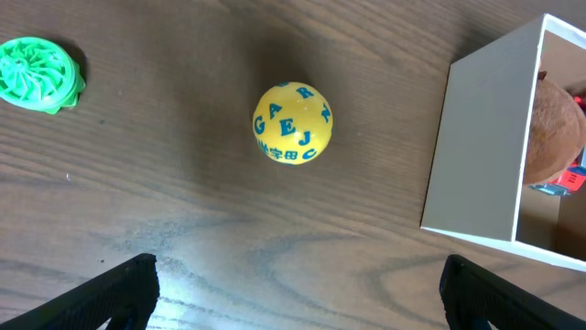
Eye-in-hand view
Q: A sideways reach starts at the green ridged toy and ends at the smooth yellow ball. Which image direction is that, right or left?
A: right
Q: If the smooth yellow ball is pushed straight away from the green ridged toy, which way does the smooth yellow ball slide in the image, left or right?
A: right
